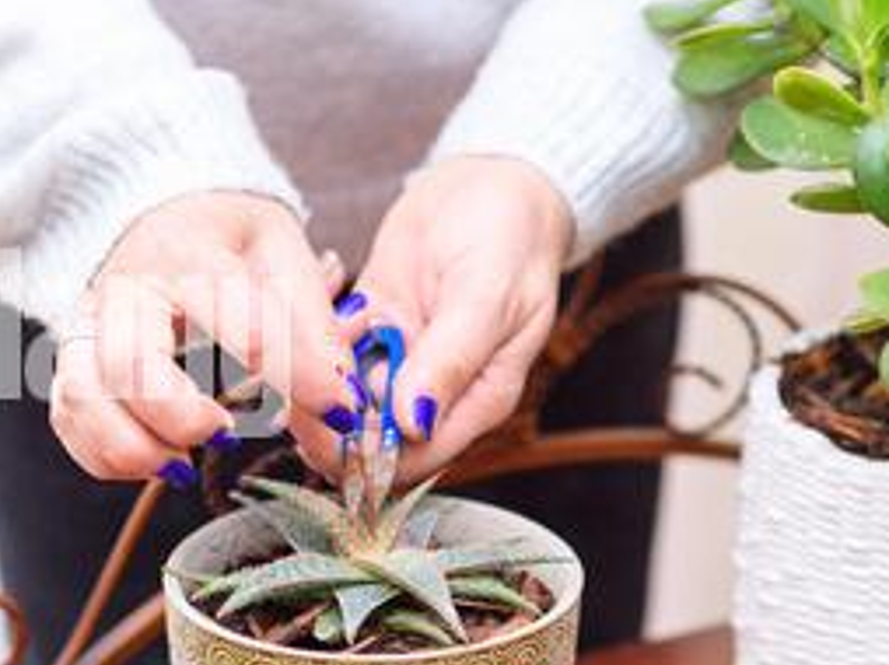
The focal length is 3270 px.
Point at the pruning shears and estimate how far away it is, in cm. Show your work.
Position in the image: (390, 435)
Edges: (372, 519), (383, 327)
Apparent span = √((383 − 372)² + (519 − 327)²) = 192 px
True span ≈ 6.7 cm
Distance from the camera = focal length × true span ÷ apparent span = 3270 × 6.7 ÷ 192 = 114.1 cm
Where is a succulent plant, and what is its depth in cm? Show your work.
Position in the image: (365, 572)
Edges: (183, 575), (558, 561)
Apparent span = √((558 − 183)² + (575 − 561)²) = 375 px
True span ≈ 12.8 cm
Distance from the camera = focal length × true span ÷ apparent span = 3270 × 12.8 ÷ 375 = 111.6 cm
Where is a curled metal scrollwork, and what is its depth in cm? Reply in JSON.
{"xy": [218, 488], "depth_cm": 127.3}
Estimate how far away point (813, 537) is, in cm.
116.4
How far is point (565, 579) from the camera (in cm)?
112.4
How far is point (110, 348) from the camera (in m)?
1.126
